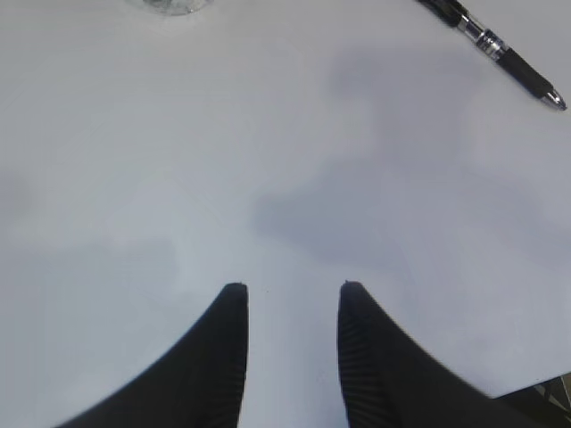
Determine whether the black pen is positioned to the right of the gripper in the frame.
yes
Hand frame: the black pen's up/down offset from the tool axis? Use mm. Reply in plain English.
Offset is 50 millimetres up.
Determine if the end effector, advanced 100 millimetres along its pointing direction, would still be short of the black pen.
yes
